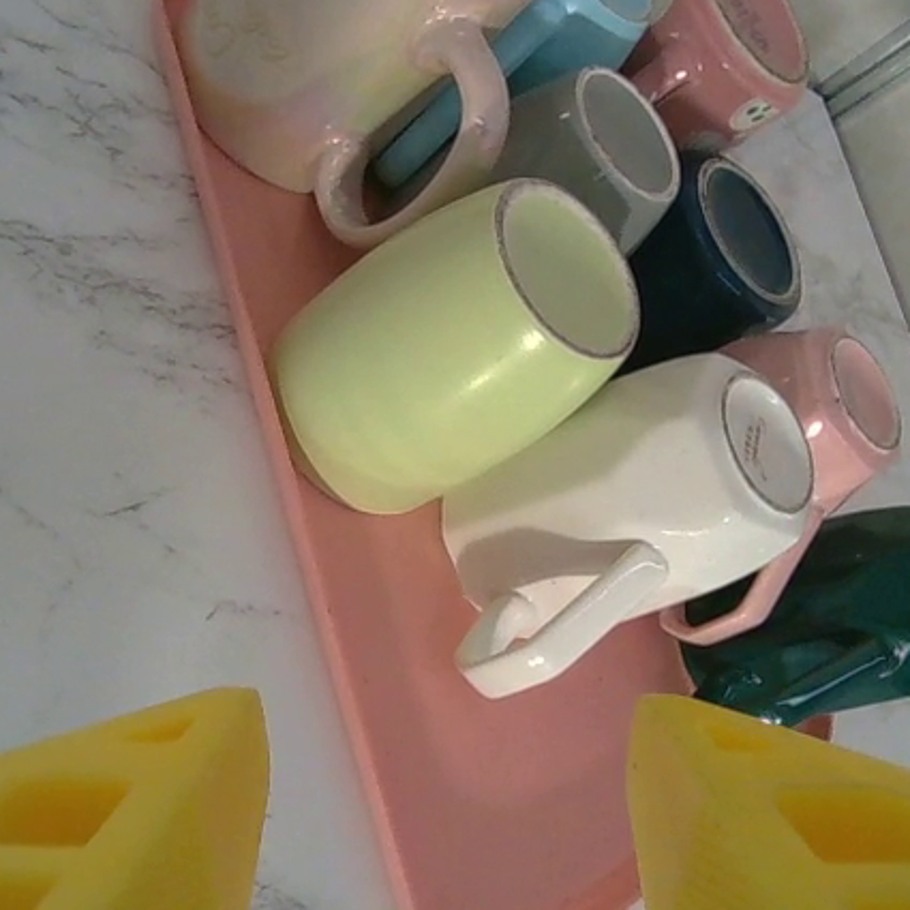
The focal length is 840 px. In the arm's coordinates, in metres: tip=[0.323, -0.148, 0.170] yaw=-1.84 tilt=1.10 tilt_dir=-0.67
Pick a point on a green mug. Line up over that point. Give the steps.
Green mug: pixel (480, 326)
Spot straight below the gripper: (67, 802)
Gap right in the picture ~ 0.057 m
Gap up in the picture ~ 0.116 m
Picture right, in the arm's axes = (cos(yaw), sin(yaw)) = (cos(-1.84), sin(-1.84)) = (-0.266, -0.964)
Picture up, in the arm's axes = (-sin(yaw), cos(yaw)) = (0.964, -0.266)
Move = gap right * picture right + gap up * picture up = 0.057 * (-0.266, -0.964) + 0.116 * (0.964, -0.266) = (0.097, -0.086) m
New position = tip + move = (0.323, -0.148) + (0.097, -0.086) = (0.420, -0.234) m
Length of the move = sqrt(0.097**2 + (-0.086)**2) = 0.130 m
Lined up before moving (within 0.02 m)? 0.130 >= 0.02, so no
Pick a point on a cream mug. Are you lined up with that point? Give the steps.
Cream mug: pixel (305, 54)
Spot straight below the gripper: (67, 802)
Gap right in the picture ~ 0.012 m
Gap up in the picture ~ 0.219 m
Picture right, in the arm's axes = (cos(yaw), sin(yaw)) = (cos(-1.84), sin(-1.84)) = (-0.266, -0.964)
Picture up, in the arm's axes = (-sin(yaw), cos(yaw)) = (0.964, -0.266)
Move = gap right * picture right + gap up * picture up = 0.012 * (-0.266, -0.964) + 0.219 * (0.964, -0.266) = (0.208, -0.070) m
New position = tip + move = (0.323, -0.148) + (0.208, -0.070) = (0.531, -0.218) m
Length of the move = sqrt(0.208**2 + (-0.070)**2) = 0.219 m
Lined up (within 0.02 m)? 0.219 >= 0.02, so no
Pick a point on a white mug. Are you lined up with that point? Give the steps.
White mug: pixel (671, 487)
Spot straight below the gripper: (67, 802)
Gap right in the picture ~ 0.119 m
Gap up in the picture ~ 0.085 m
Picture right, in the arm's axes = (cos(yaw), sin(yaw)) = (cos(-1.84), sin(-1.84)) = (-0.266, -0.964)
Picture up, in the arm's axes = (-sin(yaw), cos(yaw)) = (0.964, -0.266)
Move = gap right * picture right + gap up * picture up = 0.119 * (-0.266, -0.964) + 0.085 * (0.964, -0.266) = (0.050, -0.137) m
New position = tip + move = (0.323, -0.148) + (0.050, -0.137) = (0.373, -0.285) m
Length of the move = sqrt(0.050**2 + (-0.137)**2) = 0.146 m
Lined up (within 0.02 m)? 0.146 >= 0.02, so no
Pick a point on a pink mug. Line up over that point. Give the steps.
Pink mug: pixel (833, 382)
Spot straight below the gripper: (67, 802)
Gap right in the picture ~ 0.202 m
Gap up in the picture ~ 0.145 m
Picture right, in the arm's axes = (cos(yaw), sin(yaw)) = (cos(-1.84), sin(-1.84)) = (-0.266, -0.964)
Picture up, in the arm's axes = (-sin(yaw), cos(yaw)) = (0.964, -0.266)
Move = gap right * picture right + gap up * picture up = 0.202 * (-0.266, -0.964) + 0.145 * (0.964, -0.266) = (0.086, -0.233) m
New position = tip + move = (0.323, -0.148) + (0.086, -0.233) = (0.409, -0.381) m
Length of the move = sqrt(0.086**2 + (-0.233)**2) = 0.248 m
Lined up before moving (within 0.02 m)? 0.248 >= 0.02, so no
